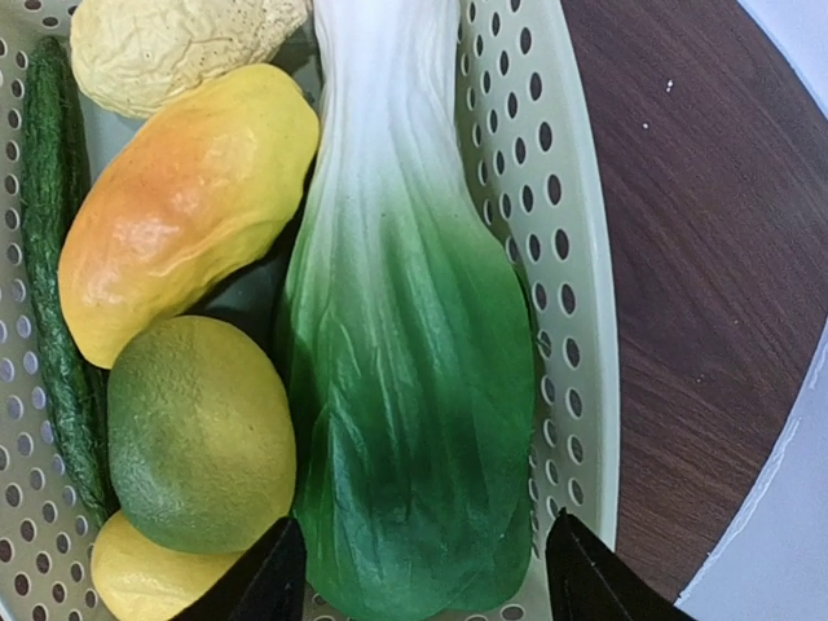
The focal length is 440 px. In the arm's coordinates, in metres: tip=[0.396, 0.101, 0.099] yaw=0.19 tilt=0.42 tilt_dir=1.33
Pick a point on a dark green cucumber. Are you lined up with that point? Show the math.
Dark green cucumber: pixel (56, 181)
Where the gripper would land: (414, 504)
Gap right in the picture: about -0.132 m
Gap up in the picture: about 0.104 m
Picture right, in the arm's axes = (cos(yaw), sin(yaw)) = (cos(0.19), sin(0.19)) = (0.982, 0.189)
Picture up, in the arm's axes = (-sin(yaw), cos(yaw)) = (-0.189, 0.982)
Move = gap right * picture right + gap up * picture up = -0.132 * (0.982, 0.189) + 0.104 * (-0.189, 0.982) = (-0.149, 0.077) m
New position = tip + move = (0.396, 0.101) + (-0.149, 0.077) = (0.247, 0.178) m
Distance to move = sqrt((-0.149)^2 + 0.077^2) = 0.168 m
Lined up (within 0.02 m)? 0.168 >= 0.02, so no
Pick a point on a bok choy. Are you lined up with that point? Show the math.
Bok choy: pixel (404, 335)
Where the gripper would land: (414, 504)
Gap right in the picture: about -0.001 m
Gap up in the picture: about 0.046 m
Picture right, in the arm's axes = (cos(yaw), sin(yaw)) = (cos(0.19), sin(0.19)) = (0.982, 0.189)
Picture up, in the arm's axes = (-sin(yaw), cos(yaw)) = (-0.189, 0.982)
Move = gap right * picture right + gap up * picture up = -0.001 * (0.982, 0.189) + 0.046 * (-0.189, 0.982) = (-0.010, 0.045) m
New position = tip + move = (0.396, 0.101) + (-0.010, 0.045) = (0.386, 0.146) m
Distance to move = sqrt((-0.010)^2 + 0.045^2) = 0.046 m
Lined up (within 0.02 m)? 0.046 >= 0.02, so no
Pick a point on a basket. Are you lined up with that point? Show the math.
Basket: pixel (522, 109)
Where the gripper would land: (414, 504)
Gap right in the picture: about 0.034 m
Gap up in the picture: about 0.110 m
Picture right, in the arm's axes = (cos(yaw), sin(yaw)) = (cos(0.19), sin(0.19)) = (0.982, 0.189)
Picture up, in the arm's axes = (-sin(yaw), cos(yaw)) = (-0.189, 0.982)
Move = gap right * picture right + gap up * picture up = 0.034 * (0.982, 0.189) + 0.110 * (-0.189, 0.982) = (0.013, 0.114) m
New position = tip + move = (0.396, 0.101) + (0.013, 0.114) = (0.409, 0.215) m
Distance to move = sqrt(0.013^2 + 0.114^2) = 0.115 m
Lined up (within 0.02 m)? 0.115 >= 0.02, so no
